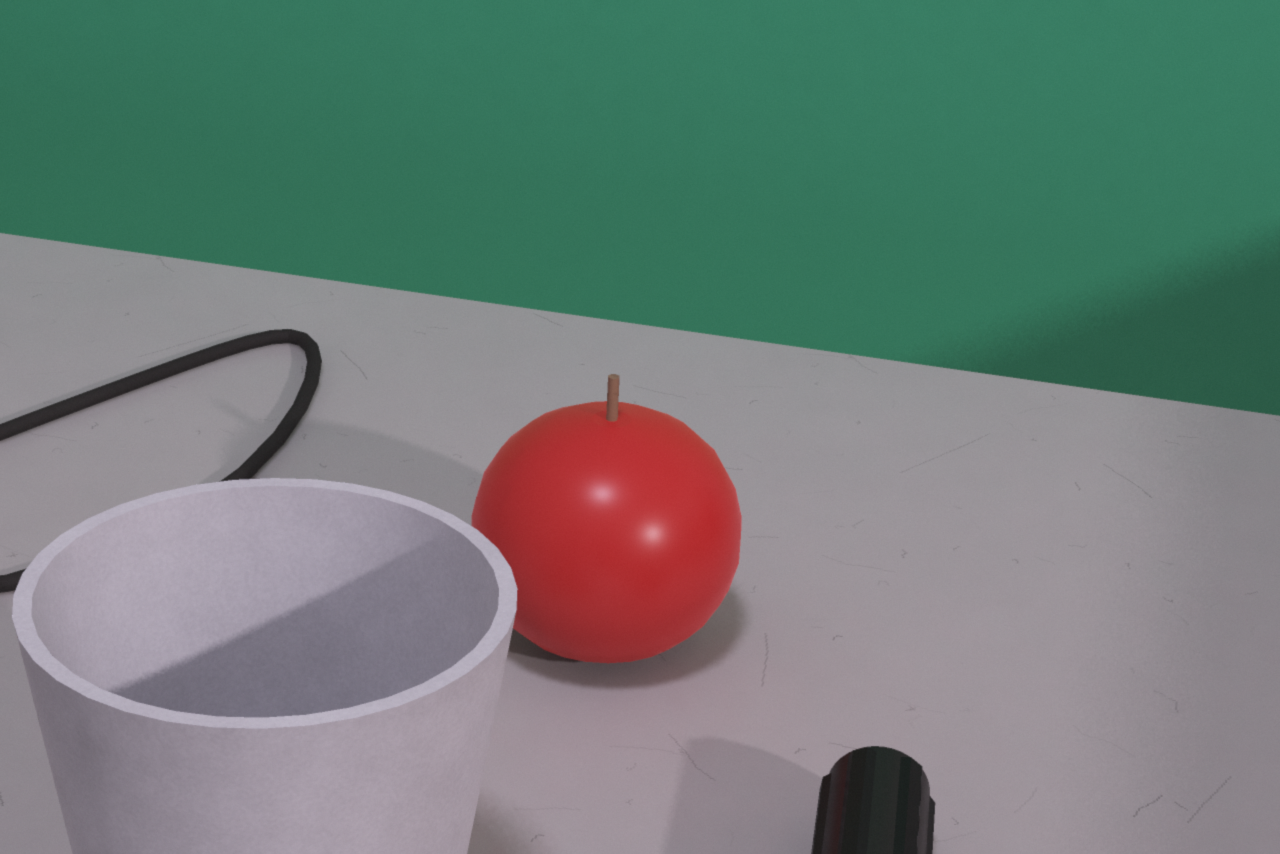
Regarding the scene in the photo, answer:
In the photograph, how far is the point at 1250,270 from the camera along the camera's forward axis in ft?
2.53

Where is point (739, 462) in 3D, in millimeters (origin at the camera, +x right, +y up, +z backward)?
(26, -9, -638)

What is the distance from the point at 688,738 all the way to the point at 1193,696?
0.378ft

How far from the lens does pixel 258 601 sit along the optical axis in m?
0.44

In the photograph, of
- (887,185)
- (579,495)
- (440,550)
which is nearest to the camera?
(440,550)

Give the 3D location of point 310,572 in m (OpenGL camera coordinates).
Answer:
(-0.059, -0.026, -0.441)

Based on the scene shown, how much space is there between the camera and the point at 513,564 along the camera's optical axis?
1.707 feet

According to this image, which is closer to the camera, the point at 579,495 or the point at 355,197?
the point at 579,495

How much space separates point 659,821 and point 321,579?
0.310 feet

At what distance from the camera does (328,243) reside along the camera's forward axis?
846 millimetres

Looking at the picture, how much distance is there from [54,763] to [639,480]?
16.0 centimetres

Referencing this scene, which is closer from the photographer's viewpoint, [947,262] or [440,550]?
[440,550]

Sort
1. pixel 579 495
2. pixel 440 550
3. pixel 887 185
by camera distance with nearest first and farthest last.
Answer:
pixel 440 550 → pixel 579 495 → pixel 887 185

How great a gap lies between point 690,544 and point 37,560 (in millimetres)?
157

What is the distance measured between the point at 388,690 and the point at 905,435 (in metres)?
0.25

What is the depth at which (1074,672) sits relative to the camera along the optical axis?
551mm

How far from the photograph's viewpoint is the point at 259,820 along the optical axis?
0.38m

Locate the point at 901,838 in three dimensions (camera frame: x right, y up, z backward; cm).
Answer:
(4.8, -7.6, -45.4)

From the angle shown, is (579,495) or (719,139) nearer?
(579,495)

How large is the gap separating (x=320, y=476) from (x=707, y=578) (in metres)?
0.14

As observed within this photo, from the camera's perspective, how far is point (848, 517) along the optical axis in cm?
61.3

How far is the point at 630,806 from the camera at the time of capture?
49.6 cm

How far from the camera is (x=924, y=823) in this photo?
1.538 feet
